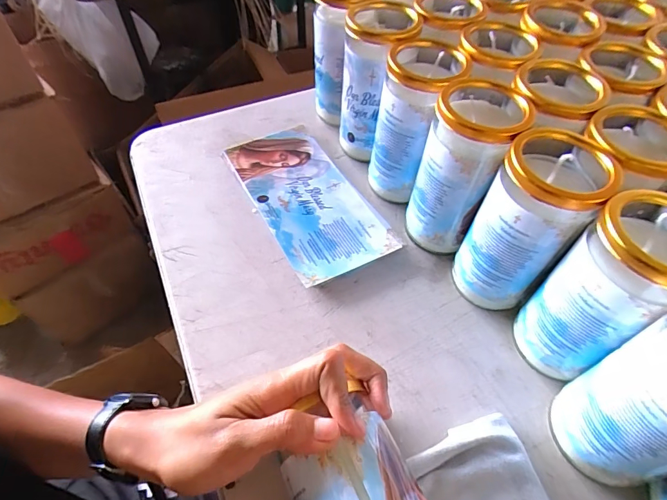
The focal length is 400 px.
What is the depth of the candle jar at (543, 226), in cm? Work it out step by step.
Opposite edges: (592, 141), (459, 292)
True size: about 15.4 cm
Apparent size = sqrt((592 - 459)^2 + (292 - 141)^2) = 201 px
Depth = focal length * true size / apparent size = 400 * 15.4 / 201 = 30.6 cm
